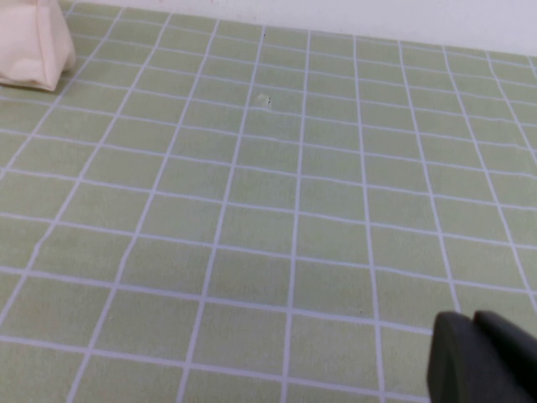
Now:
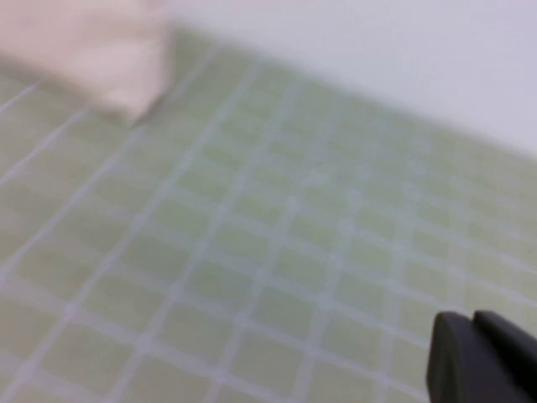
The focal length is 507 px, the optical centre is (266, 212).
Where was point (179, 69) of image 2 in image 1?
[87, 37]
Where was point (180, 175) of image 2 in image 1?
[110, 133]
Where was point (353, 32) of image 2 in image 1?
out of view
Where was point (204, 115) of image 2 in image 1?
[123, 74]
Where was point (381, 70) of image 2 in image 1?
out of view
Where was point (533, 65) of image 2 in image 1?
out of view
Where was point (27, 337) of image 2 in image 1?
out of view
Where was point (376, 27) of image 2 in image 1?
out of view
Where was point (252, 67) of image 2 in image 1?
[165, 22]
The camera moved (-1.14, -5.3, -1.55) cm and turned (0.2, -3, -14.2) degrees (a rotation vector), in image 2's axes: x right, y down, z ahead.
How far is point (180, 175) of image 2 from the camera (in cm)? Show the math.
In image 1: (110, 133)
Lens distortion: small
Without the rotation = (110, 133) rotated by (-0.2, 3, 14.2) degrees = (162, 104)
Disparity in y = 104 - 175 = -71 px
Pixels from centre = 104 - 212 = -108 px
Depth = (focal length · move down - pixels from centre · move ahead) / disparity = (507 · (-5.3) - (-108) · (-1.55)) / (-71) = (-2687.1 - 167.4) / (-71) = -2854.5 / (-71) = 40.2 cm
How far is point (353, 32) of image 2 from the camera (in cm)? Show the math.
In image 1: out of view, so can't triangulate
Depth by eye ≈ 52.9 cm
